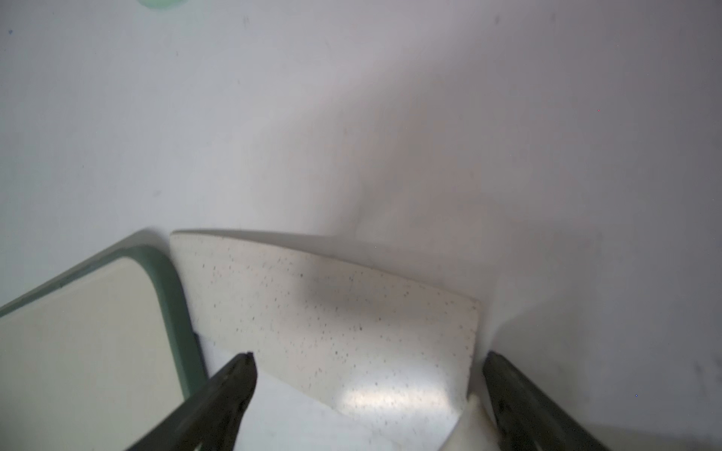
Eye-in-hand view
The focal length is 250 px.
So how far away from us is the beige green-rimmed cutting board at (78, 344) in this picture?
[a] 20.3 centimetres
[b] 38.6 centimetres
[a]
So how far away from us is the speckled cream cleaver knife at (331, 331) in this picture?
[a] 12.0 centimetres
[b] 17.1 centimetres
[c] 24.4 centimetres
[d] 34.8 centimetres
[a]
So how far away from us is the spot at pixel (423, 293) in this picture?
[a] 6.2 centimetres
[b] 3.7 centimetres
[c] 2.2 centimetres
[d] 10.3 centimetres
[d]
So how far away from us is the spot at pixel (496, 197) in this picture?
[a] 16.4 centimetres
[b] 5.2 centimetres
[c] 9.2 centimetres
[c]
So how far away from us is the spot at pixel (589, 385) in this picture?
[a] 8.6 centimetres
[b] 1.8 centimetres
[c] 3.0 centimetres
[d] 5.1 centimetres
[a]
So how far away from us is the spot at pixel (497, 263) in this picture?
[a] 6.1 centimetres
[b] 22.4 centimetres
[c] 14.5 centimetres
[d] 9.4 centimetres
[d]
